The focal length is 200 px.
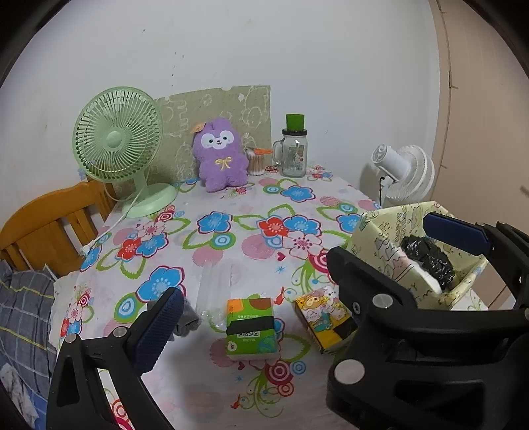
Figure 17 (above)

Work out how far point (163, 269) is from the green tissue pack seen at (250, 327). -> I get 18.8 centimetres.
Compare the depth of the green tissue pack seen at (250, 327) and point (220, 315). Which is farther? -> point (220, 315)
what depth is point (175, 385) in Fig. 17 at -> Roughly 15.8 centimetres from the viewpoint.
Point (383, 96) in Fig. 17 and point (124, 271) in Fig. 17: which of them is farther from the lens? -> My answer is point (383, 96) in Fig. 17.
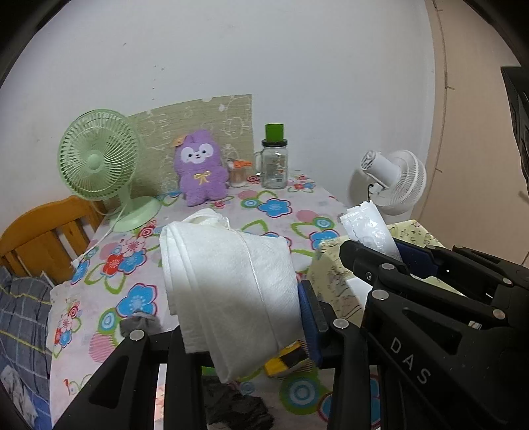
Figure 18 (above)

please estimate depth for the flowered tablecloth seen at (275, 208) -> Around 49.9 centimetres.
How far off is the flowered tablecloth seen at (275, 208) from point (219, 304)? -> Just about 43.8 centimetres.
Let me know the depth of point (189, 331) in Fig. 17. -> 21.7 centimetres, roughly.
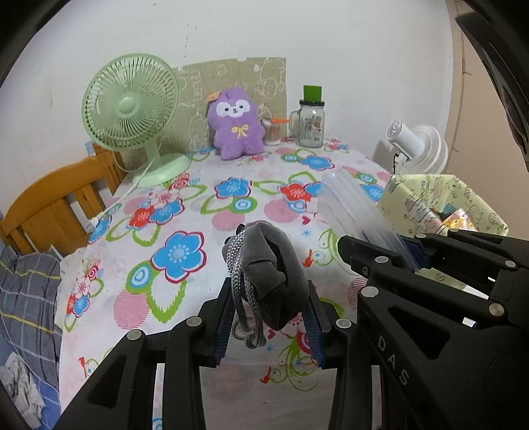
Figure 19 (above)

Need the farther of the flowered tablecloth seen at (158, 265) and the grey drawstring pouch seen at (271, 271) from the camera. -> The flowered tablecloth is farther.
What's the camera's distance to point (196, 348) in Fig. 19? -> Roughly 6.5 centimetres.
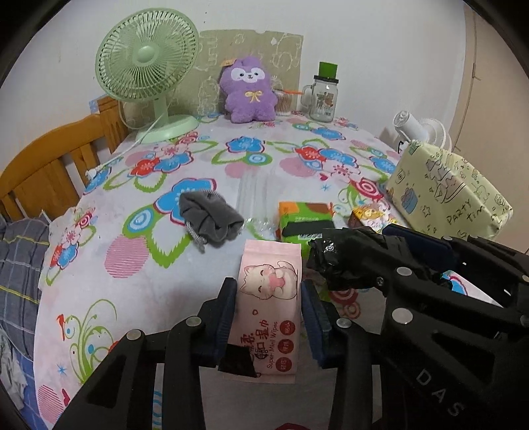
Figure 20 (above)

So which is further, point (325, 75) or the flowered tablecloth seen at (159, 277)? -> Probably point (325, 75).
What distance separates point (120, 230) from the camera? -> It's roughly 19.9 centimetres from the lens.
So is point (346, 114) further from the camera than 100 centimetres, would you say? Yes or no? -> No
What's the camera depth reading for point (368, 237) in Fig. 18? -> The camera is 11.9 centimetres from point (368, 237) in Fig. 18.
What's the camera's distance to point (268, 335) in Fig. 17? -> Point (268, 335) in Fig. 17 sits about 19.3 centimetres away.
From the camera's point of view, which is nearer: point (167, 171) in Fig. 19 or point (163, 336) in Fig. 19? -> Point (163, 336) in Fig. 19 is the nearer one.
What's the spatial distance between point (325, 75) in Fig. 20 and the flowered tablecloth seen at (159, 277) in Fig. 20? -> It comes to 59.1 centimetres.
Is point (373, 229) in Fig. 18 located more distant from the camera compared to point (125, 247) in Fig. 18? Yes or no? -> No
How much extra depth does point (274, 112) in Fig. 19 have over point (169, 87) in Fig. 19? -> My estimate is 28.4 centimetres.
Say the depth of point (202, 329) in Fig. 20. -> That's 7.3 centimetres.
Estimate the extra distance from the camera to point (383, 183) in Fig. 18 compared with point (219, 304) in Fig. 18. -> It's 61.4 centimetres deeper.
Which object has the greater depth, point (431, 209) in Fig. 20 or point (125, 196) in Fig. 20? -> Point (125, 196) in Fig. 20 sits farther back.
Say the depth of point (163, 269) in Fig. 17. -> The depth is 30.1 centimetres.
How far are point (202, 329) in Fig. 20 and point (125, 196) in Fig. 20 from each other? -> That's roughly 26.2 centimetres.
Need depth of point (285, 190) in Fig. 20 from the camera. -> Maybe 26.0 centimetres.
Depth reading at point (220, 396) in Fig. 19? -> Around 13.6 centimetres.
